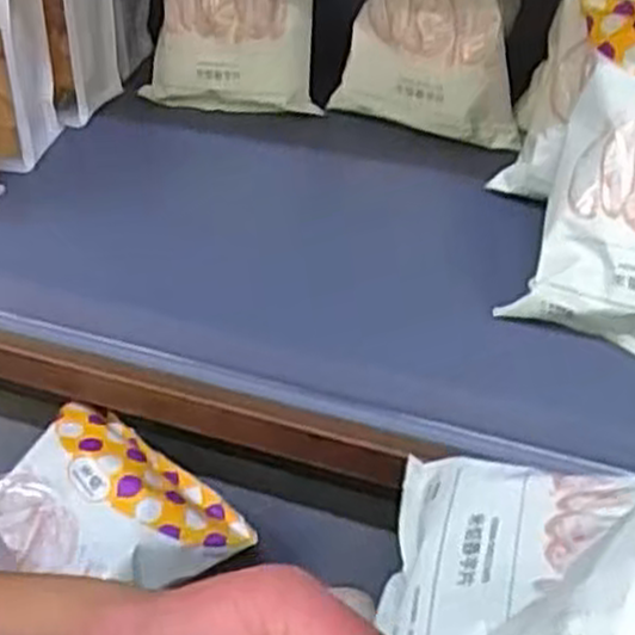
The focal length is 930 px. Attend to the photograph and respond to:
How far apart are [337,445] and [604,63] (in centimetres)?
28.1

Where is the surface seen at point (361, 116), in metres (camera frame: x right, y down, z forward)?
(0.036, -0.172, 0.797)

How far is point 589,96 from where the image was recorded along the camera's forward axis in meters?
0.58

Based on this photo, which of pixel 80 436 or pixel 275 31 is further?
pixel 275 31

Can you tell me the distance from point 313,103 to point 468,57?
146 millimetres

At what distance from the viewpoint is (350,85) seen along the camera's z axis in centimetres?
78.2

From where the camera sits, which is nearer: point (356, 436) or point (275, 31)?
point (356, 436)

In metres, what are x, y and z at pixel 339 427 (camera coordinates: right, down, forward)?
(0.012, 0.063, 0.544)

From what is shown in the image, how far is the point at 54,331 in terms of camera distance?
60.0 centimetres

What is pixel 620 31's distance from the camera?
22.72 inches

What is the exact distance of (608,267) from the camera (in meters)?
0.56

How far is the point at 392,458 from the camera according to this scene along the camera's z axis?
1.731ft

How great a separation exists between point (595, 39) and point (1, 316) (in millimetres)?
418

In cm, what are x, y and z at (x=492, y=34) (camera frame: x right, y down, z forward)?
(12.8, -21.0, 69.8)

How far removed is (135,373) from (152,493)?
2.93 inches

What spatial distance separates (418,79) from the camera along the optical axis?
738 millimetres

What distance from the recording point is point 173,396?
57.4cm

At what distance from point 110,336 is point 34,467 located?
9.6 cm

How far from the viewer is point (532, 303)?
591 mm

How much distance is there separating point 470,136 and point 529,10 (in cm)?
10.5
